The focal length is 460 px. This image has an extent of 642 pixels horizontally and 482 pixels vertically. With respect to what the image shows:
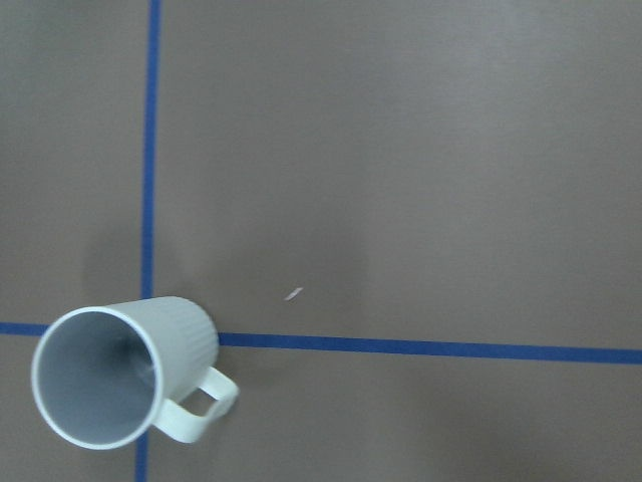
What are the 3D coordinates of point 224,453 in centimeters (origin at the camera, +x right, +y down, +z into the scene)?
(-7.8, 16.9, 36.7)

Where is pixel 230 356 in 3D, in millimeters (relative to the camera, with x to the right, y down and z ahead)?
(-73, 93, 368)

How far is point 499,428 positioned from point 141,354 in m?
0.277

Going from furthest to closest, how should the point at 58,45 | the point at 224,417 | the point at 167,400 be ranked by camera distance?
the point at 58,45 → the point at 224,417 → the point at 167,400

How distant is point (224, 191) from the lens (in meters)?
0.371

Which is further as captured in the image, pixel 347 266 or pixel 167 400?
pixel 347 266

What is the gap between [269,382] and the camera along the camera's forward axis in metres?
0.362

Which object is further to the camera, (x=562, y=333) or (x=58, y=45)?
(x=58, y=45)

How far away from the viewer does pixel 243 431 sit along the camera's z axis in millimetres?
365

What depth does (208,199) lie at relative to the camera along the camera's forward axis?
1.224 ft

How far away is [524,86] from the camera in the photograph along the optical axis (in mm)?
337

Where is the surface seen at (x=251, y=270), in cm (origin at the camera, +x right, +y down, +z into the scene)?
(-5.6, 2.5, 36.6)

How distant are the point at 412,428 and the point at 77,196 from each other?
0.329m

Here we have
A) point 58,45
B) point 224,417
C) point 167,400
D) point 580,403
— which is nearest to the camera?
point 167,400

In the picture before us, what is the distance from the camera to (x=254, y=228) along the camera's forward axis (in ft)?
1.202

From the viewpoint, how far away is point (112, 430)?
30.8cm

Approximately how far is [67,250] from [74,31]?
187 mm

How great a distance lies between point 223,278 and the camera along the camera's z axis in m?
0.370

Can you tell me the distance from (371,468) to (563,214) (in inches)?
9.20

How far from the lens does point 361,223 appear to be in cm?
35.4

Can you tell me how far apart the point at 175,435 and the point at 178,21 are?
31.6 centimetres

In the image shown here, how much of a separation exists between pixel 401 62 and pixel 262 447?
0.315 m

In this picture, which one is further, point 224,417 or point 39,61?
point 39,61
